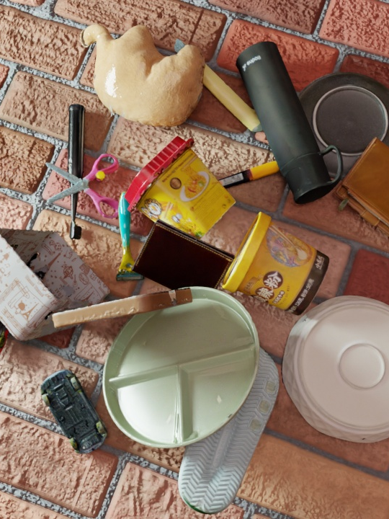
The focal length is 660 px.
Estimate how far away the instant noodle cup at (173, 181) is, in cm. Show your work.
Opposite edges: (128, 202), (193, 140)
True size ~ 12.9 cm
Size in the image = sqrt((193 - 128)**2 + (202 - 140)**2) = 90 px
Depth = focal length * true size / size in the image = 660 * 12.9 / 90 = 94.6 cm
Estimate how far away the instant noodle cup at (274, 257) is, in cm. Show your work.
Opposite edges: (237, 249), (317, 290)
True size ~ 12.5 cm
Size in the image = sqrt((317 - 237)**2 + (290 - 249)**2) = 90 px
Depth = focal length * true size / size in the image = 660 * 12.5 / 90 = 91.7 cm
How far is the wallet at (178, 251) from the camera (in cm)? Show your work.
Opposite edges: (143, 245), (221, 281)
True size ~ 12.1 cm
Size in the image = sqrt((221 - 143)**2 + (281 - 245)**2) = 86 px
Depth = focal length * true size / size in the image = 660 * 12.1 / 86 = 92.9 cm
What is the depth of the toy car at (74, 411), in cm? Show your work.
Opposite edges: (51, 374), (94, 450)
True size ~ 12.1 cm
Size in the image = sqrt((94 - 51)**2 + (450 - 374)**2) = 87 px
Depth = focal length * true size / size in the image = 660 * 12.1 / 87 = 91.8 cm
